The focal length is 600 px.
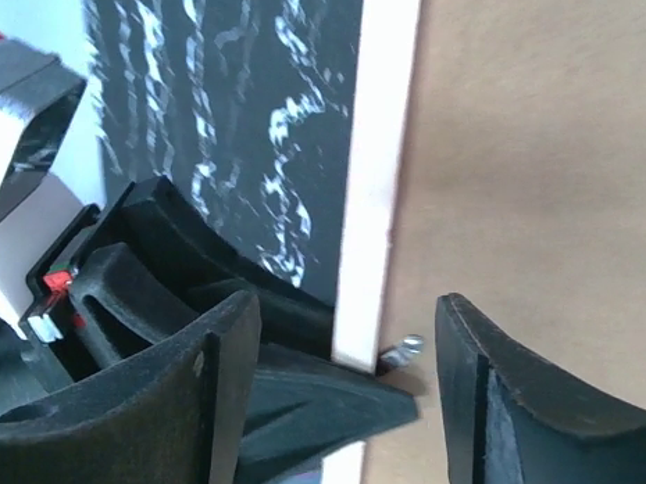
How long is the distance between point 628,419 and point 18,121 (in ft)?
0.489

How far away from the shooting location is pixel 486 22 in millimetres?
173

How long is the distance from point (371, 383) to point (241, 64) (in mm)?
331

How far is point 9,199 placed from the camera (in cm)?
17.1

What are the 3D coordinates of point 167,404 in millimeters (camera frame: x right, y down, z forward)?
(-21, 23, 86)

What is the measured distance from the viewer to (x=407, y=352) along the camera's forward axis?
0.220 meters

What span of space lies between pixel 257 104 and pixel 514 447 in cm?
43.5

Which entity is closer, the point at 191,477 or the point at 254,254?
the point at 191,477

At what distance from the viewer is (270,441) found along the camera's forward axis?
216 millimetres

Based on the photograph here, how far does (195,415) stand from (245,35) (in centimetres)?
40.9

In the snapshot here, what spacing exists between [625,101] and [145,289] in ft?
0.508

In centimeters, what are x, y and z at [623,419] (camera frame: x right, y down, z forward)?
(3.5, 2.1, 6.7)

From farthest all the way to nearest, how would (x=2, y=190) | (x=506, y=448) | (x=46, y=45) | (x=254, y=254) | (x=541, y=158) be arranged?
1. (x=46, y=45)
2. (x=254, y=254)
3. (x=541, y=158)
4. (x=2, y=190)
5. (x=506, y=448)

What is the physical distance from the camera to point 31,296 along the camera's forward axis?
0.179 metres

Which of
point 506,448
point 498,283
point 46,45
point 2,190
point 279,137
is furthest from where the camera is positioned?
point 46,45

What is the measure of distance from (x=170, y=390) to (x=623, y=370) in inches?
7.32

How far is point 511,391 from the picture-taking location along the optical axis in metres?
0.080

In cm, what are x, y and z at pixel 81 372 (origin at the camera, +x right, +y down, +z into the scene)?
(-7.1, 3.9, 18.6)

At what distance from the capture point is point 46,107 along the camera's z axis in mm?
163

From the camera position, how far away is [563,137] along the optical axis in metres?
0.182

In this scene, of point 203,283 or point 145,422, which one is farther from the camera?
point 203,283

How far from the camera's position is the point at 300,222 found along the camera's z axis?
19.33 inches

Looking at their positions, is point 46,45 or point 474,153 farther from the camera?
point 46,45
